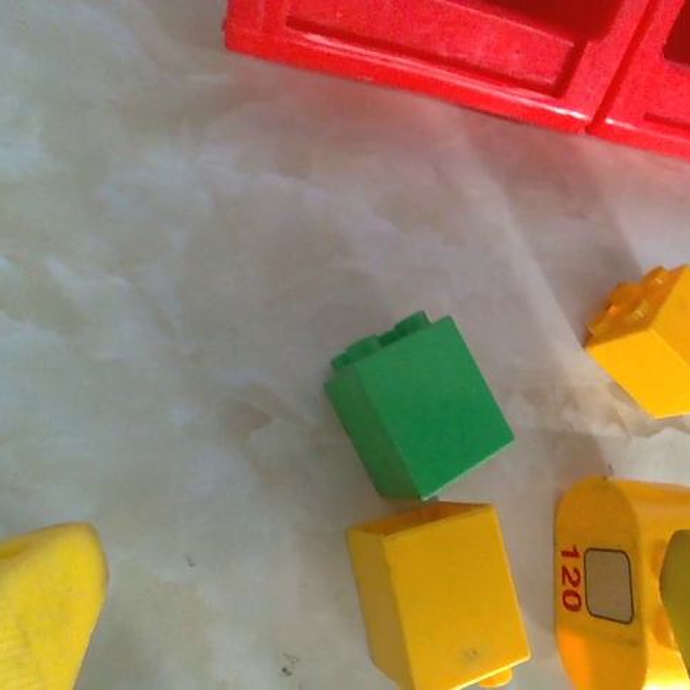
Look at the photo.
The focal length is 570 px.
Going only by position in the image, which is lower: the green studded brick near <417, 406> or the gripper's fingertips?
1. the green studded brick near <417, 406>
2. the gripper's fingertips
2.
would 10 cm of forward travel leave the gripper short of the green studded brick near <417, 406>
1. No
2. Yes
1.
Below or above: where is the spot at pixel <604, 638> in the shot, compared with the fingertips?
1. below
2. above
1.
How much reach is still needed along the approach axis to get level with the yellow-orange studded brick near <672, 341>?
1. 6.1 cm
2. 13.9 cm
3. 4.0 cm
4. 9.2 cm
4.
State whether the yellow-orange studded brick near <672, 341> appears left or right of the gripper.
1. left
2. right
2.
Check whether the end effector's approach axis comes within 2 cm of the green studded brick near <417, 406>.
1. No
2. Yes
2.
